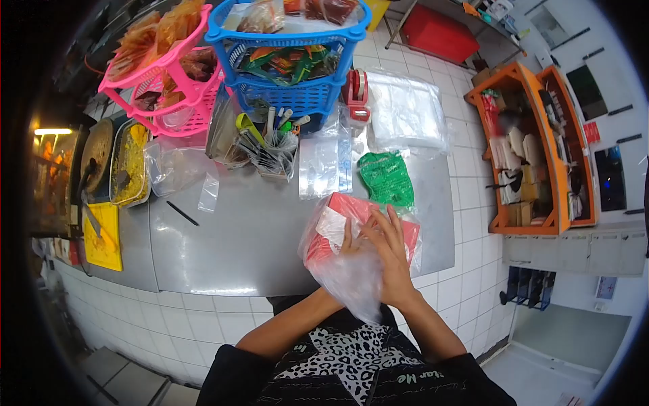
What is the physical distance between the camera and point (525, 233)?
143.2cm

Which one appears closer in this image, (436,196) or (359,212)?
(359,212)

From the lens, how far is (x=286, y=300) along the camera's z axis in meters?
0.547

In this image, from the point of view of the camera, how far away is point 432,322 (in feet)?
1.052

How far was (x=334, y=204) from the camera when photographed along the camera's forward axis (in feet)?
1.388

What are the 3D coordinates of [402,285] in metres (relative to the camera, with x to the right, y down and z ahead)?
(0.089, 0.136, 0.311)

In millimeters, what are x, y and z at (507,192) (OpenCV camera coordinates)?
(1482, -81, 1500)

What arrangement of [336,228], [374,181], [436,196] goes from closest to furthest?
1. [336,228]
2. [374,181]
3. [436,196]

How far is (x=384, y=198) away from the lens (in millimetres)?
584

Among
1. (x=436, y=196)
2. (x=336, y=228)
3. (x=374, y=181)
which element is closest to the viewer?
(x=336, y=228)

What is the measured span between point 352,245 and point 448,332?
277 mm

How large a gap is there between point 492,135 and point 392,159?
5.561ft

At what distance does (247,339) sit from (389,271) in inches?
11.55

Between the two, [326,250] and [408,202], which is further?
[408,202]

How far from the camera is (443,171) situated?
0.648 metres

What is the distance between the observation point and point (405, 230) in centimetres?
46.5

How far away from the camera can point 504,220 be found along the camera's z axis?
156.1cm

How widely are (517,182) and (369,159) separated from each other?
188.3cm

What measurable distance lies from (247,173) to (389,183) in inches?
15.42

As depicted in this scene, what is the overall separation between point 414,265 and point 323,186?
0.375 metres

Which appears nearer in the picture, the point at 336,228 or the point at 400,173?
the point at 336,228

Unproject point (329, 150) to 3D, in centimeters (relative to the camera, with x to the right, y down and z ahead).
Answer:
(-4.7, -13.6, 53.8)

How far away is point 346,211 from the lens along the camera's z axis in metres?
0.417
